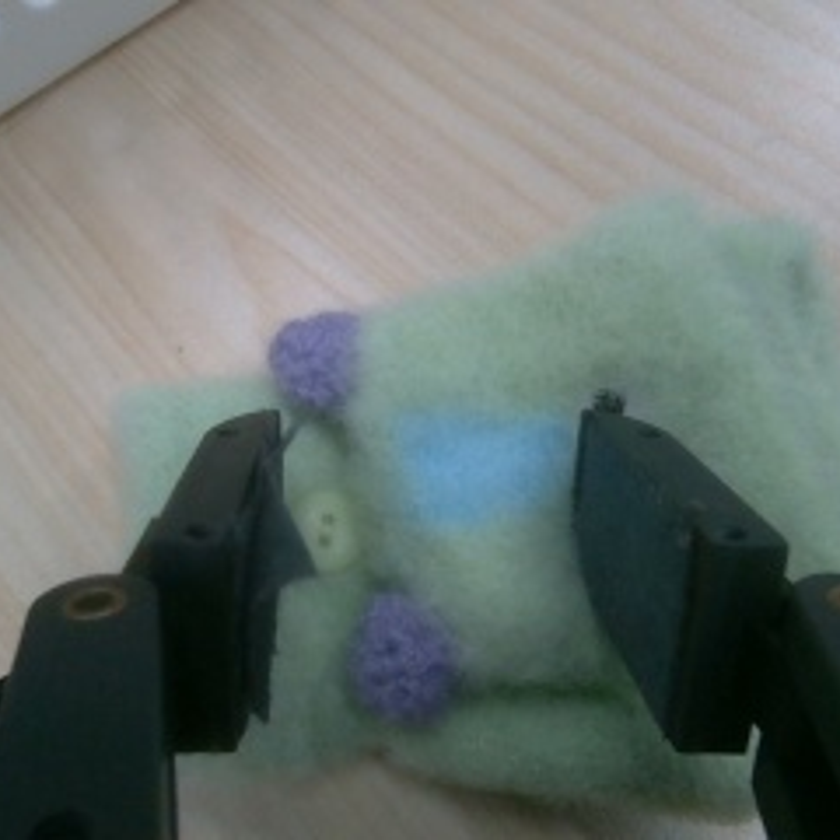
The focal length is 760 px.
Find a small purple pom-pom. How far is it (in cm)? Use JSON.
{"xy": [404, 656], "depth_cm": 10.2}
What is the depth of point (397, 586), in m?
0.10
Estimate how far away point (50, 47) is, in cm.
14.9
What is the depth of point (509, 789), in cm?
10.5
